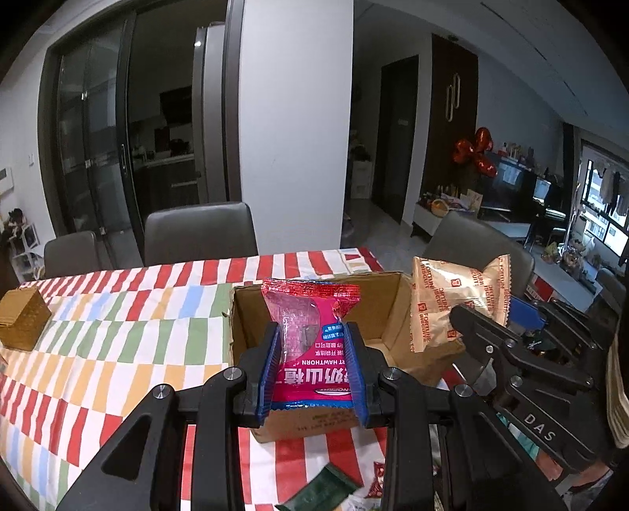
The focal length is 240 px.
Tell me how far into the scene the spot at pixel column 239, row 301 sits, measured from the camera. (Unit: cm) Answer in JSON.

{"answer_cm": 27.8}

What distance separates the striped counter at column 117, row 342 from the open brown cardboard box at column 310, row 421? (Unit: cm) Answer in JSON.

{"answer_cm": 39.8}

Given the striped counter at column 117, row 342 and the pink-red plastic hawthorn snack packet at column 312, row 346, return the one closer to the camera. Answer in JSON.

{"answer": "pink-red plastic hawthorn snack packet"}

